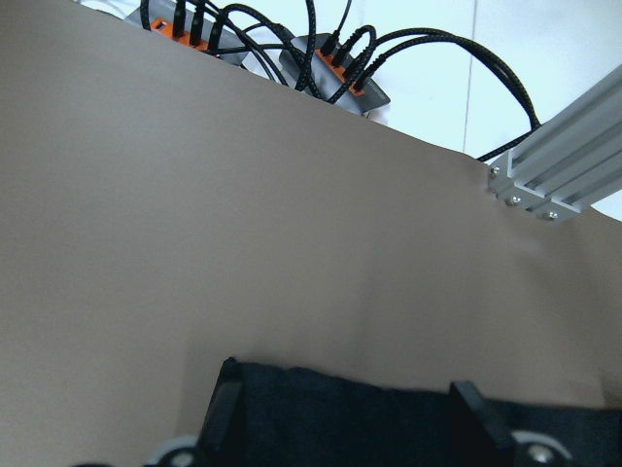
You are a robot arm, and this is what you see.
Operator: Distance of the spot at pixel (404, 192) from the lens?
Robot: 29.2 cm
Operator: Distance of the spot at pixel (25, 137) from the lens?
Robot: 23.1 cm
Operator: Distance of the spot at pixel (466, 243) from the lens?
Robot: 29.1 cm
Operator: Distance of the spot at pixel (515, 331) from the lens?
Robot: 27.5 cm
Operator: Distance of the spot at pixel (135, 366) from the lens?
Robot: 20.3 cm
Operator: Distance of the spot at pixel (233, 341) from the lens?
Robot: 22.1 cm
